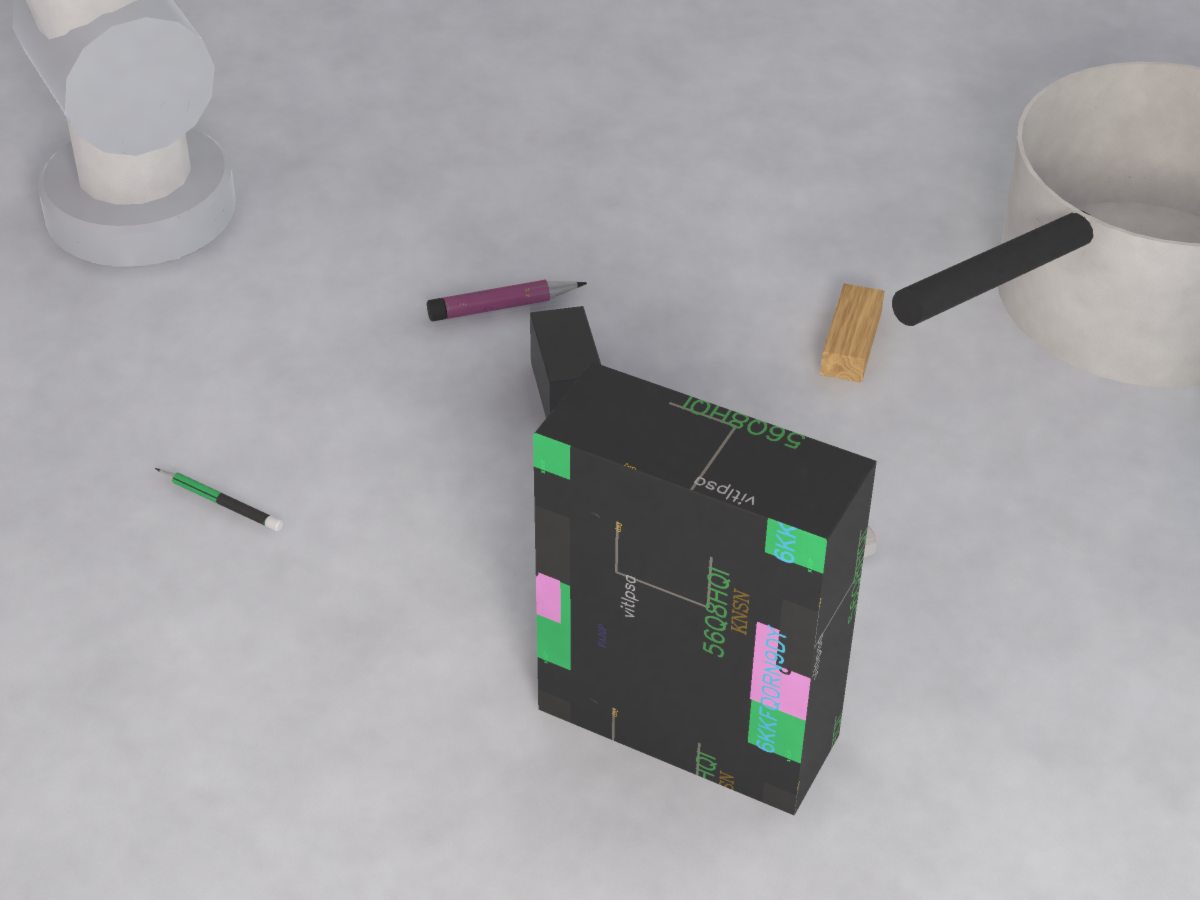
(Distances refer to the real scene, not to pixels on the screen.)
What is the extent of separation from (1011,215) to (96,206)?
0.604m

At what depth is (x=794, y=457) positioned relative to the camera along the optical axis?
97.9 cm

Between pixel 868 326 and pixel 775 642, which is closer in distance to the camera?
pixel 775 642

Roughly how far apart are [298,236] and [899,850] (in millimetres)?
622

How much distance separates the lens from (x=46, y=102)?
1547mm

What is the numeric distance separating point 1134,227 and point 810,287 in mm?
236

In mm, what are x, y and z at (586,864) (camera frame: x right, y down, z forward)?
(-7, 210, 1058)

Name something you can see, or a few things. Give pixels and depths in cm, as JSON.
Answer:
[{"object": "block", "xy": [852, 333], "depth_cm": 133.1}, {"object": "box", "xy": [560, 351], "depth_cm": 128.1}]

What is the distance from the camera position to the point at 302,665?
1.152 metres

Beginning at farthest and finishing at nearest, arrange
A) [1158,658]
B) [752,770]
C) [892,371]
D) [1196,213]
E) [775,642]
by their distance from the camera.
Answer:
[1196,213], [892,371], [1158,658], [752,770], [775,642]

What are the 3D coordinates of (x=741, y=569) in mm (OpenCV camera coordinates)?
(66, 56, 979)

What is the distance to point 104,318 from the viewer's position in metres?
1.367

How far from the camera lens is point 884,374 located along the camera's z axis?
1.333 metres

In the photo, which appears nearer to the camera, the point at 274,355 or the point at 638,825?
the point at 638,825

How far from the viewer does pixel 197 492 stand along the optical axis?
1244 mm

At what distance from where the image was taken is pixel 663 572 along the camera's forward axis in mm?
1008

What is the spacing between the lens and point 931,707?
1.134 m

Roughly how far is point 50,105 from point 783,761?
2.660 ft
